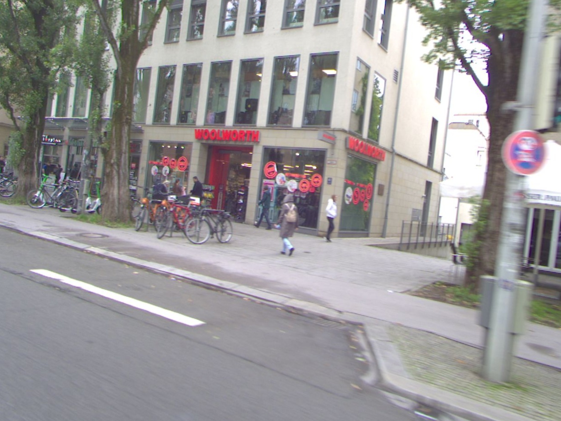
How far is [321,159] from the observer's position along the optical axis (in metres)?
20.1

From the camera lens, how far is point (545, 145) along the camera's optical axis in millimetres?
4174

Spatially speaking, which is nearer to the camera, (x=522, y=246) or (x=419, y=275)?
(x=522, y=246)

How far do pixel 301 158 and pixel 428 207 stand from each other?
1205 cm

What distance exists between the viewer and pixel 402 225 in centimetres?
2471

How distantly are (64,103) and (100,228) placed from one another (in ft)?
68.1

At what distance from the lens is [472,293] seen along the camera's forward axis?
28.1 feet

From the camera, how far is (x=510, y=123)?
8269 millimetres

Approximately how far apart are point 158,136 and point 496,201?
1917 cm

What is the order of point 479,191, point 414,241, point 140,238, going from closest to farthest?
1. point 479,191
2. point 140,238
3. point 414,241

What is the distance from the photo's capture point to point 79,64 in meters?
14.2

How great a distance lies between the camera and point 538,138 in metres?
4.19

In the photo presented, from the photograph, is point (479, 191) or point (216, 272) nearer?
point (216, 272)

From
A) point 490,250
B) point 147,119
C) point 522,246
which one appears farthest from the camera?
point 147,119

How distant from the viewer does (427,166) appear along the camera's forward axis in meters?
27.3

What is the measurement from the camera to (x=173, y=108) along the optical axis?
23.4m

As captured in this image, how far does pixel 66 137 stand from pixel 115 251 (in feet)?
72.5

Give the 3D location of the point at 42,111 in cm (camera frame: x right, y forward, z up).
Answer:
(-952, 1836, 382)

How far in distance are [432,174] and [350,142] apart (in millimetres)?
12401

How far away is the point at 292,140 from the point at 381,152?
458 centimetres

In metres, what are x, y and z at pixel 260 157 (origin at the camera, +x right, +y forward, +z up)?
(-0.89, 20.09, 2.30)

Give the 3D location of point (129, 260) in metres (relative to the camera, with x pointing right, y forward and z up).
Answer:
(-3.00, 9.07, -0.96)
